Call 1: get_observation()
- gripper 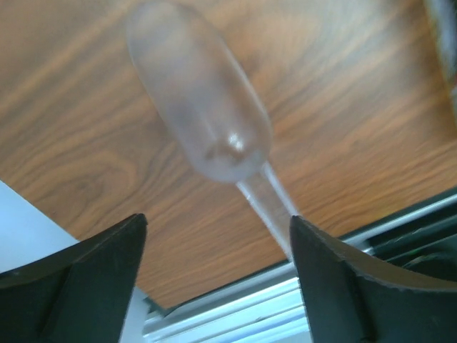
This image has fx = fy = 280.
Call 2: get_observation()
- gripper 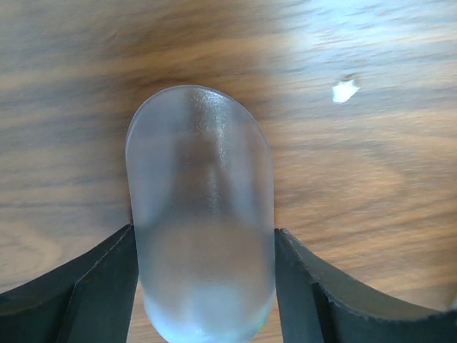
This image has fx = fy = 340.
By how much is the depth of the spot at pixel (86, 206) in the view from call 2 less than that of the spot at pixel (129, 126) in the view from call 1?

53 millimetres.

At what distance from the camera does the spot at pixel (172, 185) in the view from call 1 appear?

219 millimetres.

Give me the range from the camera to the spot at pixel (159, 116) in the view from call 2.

115 millimetres.

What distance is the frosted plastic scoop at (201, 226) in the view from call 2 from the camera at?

126 millimetres.

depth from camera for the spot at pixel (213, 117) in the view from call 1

186 millimetres.

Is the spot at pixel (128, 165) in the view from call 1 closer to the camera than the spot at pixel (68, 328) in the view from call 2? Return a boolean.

False

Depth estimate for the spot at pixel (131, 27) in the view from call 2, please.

98 millimetres.

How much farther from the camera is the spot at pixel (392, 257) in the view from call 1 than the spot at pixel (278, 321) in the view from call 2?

38 millimetres.

